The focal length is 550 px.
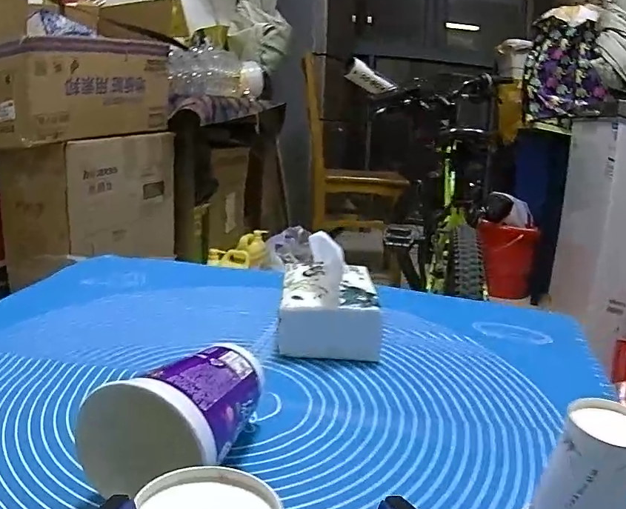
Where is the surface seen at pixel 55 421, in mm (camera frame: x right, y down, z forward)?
(-182, 113, 349)

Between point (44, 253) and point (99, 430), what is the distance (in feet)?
3.280

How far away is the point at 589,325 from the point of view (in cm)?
142.4

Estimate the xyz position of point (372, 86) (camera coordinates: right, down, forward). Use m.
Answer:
(0.172, -0.486, 1.540)

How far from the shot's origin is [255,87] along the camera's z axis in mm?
1854

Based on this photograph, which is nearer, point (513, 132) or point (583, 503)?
point (583, 503)

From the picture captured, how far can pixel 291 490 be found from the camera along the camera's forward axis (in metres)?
0.299

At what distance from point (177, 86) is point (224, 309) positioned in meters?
0.985

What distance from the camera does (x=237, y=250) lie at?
1.742 m

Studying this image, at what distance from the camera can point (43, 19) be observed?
1022mm

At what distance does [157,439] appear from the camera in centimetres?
25.1

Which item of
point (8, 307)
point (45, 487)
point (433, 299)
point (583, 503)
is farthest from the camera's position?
point (433, 299)

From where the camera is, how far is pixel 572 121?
1829mm

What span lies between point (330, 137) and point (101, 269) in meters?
2.136

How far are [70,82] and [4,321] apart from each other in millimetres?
696

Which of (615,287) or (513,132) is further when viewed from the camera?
(513,132)

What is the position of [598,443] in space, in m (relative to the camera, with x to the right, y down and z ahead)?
(0.140, 0.083, 0.232)

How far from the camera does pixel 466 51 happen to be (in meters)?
3.026

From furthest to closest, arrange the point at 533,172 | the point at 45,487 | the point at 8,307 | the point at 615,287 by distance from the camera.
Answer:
the point at 533,172 → the point at 615,287 → the point at 8,307 → the point at 45,487

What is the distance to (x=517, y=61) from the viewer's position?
2400 millimetres

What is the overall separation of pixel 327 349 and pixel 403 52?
2.998 metres

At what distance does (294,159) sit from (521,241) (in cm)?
102.7

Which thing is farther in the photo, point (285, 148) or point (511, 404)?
point (285, 148)
